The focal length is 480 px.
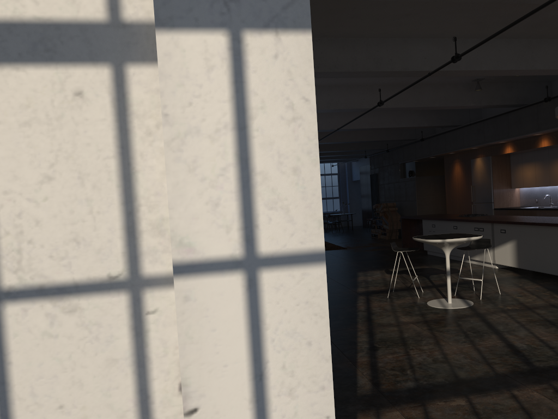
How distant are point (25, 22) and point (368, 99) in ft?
31.5

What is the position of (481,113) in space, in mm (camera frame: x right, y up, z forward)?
(5329, 3103, 14102)

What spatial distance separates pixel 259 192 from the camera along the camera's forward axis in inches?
50.1

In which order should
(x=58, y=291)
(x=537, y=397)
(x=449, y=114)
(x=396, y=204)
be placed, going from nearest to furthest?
1. (x=58, y=291)
2. (x=537, y=397)
3. (x=449, y=114)
4. (x=396, y=204)

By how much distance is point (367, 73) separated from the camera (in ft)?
24.6

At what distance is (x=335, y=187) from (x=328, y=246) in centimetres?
1140

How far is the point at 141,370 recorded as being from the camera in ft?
4.45

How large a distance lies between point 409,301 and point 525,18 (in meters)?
3.94

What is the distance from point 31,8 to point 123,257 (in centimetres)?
70

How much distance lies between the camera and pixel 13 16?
49.9 inches

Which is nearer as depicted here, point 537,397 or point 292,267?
point 292,267

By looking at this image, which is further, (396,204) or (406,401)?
(396,204)

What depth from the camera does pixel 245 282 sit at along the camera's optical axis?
127 centimetres

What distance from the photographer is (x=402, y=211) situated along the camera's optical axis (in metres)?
17.6

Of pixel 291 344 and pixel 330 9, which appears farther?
pixel 330 9

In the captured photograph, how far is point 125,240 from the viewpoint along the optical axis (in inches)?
52.7

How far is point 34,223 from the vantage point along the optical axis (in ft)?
4.24

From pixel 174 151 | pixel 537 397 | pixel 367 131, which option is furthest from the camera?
pixel 367 131

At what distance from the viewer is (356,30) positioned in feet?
22.8

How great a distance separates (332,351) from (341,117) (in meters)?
9.33

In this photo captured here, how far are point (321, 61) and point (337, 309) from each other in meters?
3.65

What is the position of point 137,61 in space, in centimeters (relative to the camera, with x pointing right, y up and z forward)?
(-45, 44, 133)

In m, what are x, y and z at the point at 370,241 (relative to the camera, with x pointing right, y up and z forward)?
(2.51, -0.75, 16.99)
